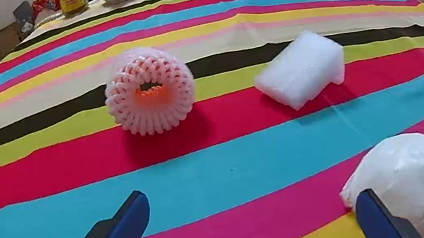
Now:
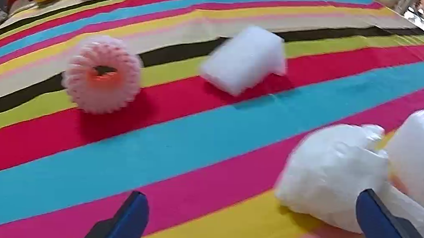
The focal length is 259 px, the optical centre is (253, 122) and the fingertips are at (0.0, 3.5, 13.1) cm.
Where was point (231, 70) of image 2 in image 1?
[292, 81]
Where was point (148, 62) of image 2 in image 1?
[196, 74]
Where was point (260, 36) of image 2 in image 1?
[317, 42]
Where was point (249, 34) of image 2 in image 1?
[305, 40]
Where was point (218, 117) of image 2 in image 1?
[283, 134]
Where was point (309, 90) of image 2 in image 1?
[369, 100]
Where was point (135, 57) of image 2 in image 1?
[186, 71]
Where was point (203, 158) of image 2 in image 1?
[272, 182]
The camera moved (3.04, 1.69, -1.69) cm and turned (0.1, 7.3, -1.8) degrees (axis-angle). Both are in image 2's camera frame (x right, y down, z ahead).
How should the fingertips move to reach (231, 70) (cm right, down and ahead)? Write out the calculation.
Same point in image 1: (292, 81)
Lens distortion: small
Without the rotation = (292, 81) rotated by (-0.1, -7.3, 1.8) degrees = (260, 83)
Parallax in x = 260 − 231 = 29 px
Pixels from centre = 260 − 253 = 7 px
Depth = (focal length × move right − pixels from centre × move ahead) / parallax = (259 × 3.04 − 7 × (-1.69)) / 29 = (787.36 − (-11.83)) / 29 = 799.19 / 29 = 27.6 cm
Right of the camera = (x − centre x) × depth / focal length = (231 − 253) × 27.6 / 259 = -2.3 cm
Down from the camera = (y − centre y) × depth / focal length = (70 − 122) × 27.6 / 259 = -5.5 cm
From the fingertips = (right, down, depth) − fingertips = (-2.3, -5.5, 27.6) − (0.0, 3.5, 13.1) = (-2.3, -9.0, 14.5) cm
Would the fingertips close on that exact spot? no
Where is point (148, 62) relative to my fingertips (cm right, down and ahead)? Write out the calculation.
Same point in image 1: (196, 74)
Lens distortion: too large to triangulate
Estimated depth ≈ 31.9 cm
Right of the camera ≈ -14.0 cm
Down from the camera ≈ -8.0 cm
From the fingertips = (right, down, depth) − fingertips = (-14.0, -8.0, 31.9) − (0.0, 3.5, 13.1) = (-14.0, -11.5, 18.8) cm
Would the fingertips close on that exact spot? no
